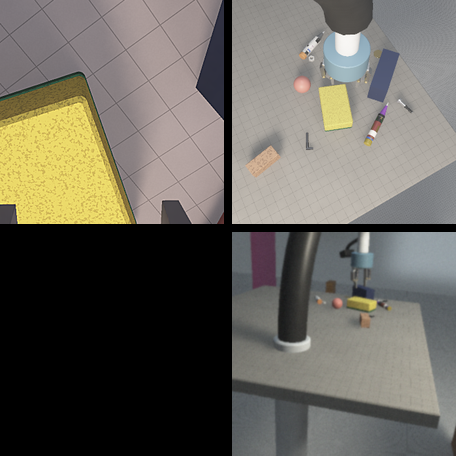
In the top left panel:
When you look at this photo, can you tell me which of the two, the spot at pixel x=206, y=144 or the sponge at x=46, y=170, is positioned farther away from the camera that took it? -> spot at pixel x=206, y=144
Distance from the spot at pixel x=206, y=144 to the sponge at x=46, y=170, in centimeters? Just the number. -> 8.7
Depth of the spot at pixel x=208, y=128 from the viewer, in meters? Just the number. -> 0.201
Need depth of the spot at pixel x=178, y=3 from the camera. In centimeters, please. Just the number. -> 17.5
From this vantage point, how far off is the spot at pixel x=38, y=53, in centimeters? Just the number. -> 17.8
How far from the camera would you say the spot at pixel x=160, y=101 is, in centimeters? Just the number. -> 19.3
